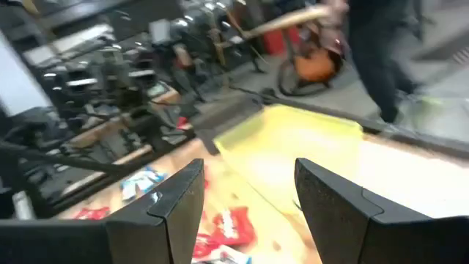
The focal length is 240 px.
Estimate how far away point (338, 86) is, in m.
2.641
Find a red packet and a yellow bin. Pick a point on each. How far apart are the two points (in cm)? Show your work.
Red packet: pixel (233, 234), depth ≈ 35.0 cm
Yellow bin: pixel (286, 134), depth ≈ 57.8 cm
Difference in the image plane ≈ 19.2 cm
Depth difference = 57.8 - 35.0 = 22.8 cm
Distance = sqrt(difference in the image plane^2 + depth difference^2) = sqrt(19.2^2 + 22.8^2) = 29.8 cm
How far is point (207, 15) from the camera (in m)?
3.839
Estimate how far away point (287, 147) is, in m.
0.532
